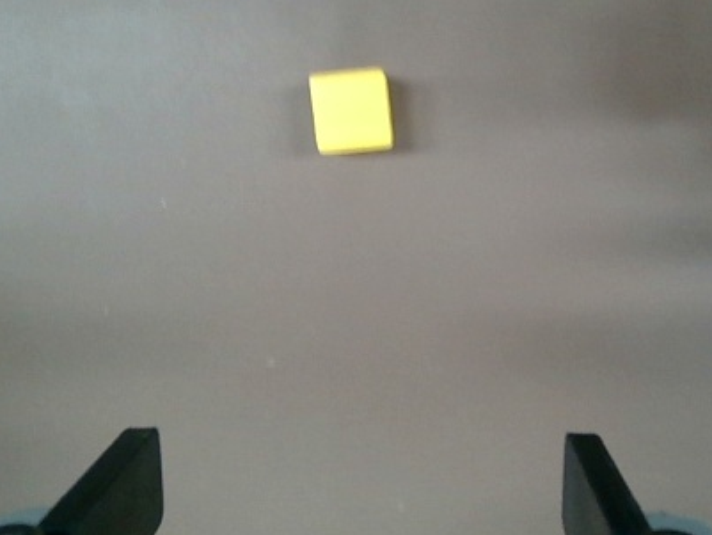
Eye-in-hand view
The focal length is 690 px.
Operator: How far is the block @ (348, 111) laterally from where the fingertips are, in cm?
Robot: Best guess: 3 cm left.
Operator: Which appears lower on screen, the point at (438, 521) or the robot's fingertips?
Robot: In the picture, the point at (438, 521) appears lower than the robot's fingertips.
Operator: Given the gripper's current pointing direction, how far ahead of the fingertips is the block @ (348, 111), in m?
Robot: 0.30 m along the approach axis.
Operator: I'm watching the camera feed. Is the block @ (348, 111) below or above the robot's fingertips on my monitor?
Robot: The block @ (348, 111) appears above the robot's fingertips in the frame.
